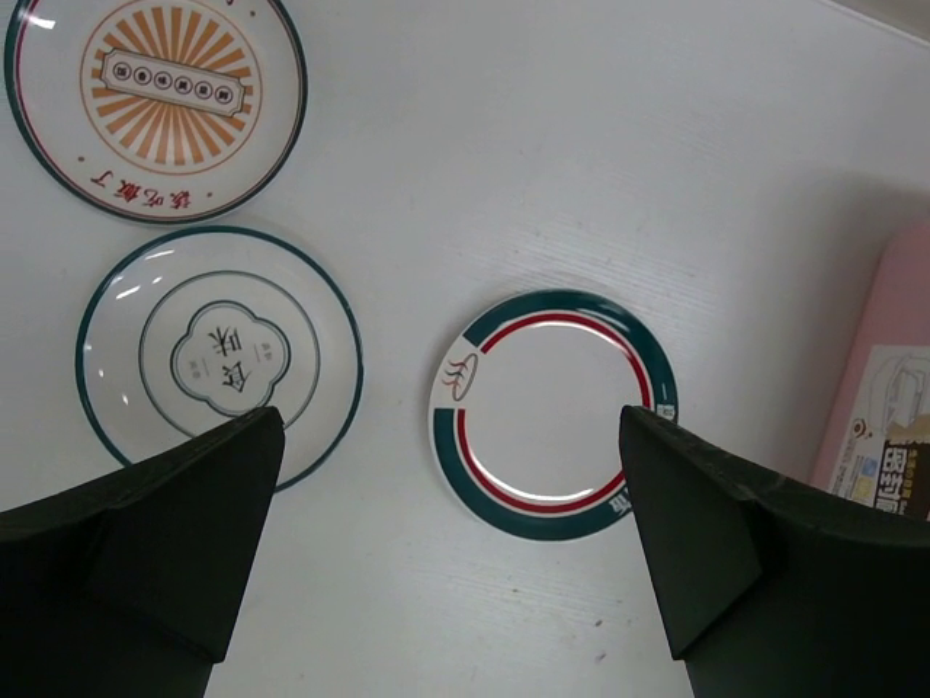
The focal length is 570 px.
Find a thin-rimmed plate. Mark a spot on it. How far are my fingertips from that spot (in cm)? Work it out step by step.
Where the fingertips would meet: pixel (446, 419), depth ~ 14.9 cm
Thin-rimmed plate: pixel (218, 323), depth ~ 37.7 cm
Ahead = object depth - fingertip depth = 37.7 - 14.9 = 22.8 cm
Right of the fingertips ~ -16.1 cm
Down from the fingertips ~ -3.9 cm
Distance = sqrt(ahead**2 + right**2 + down**2) = sqrt(22.8**2 + (-16.1)**2 + (-3.9)**2) = 28.2 cm
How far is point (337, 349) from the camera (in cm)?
38.6
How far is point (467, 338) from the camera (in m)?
0.391
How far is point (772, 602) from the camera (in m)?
0.076
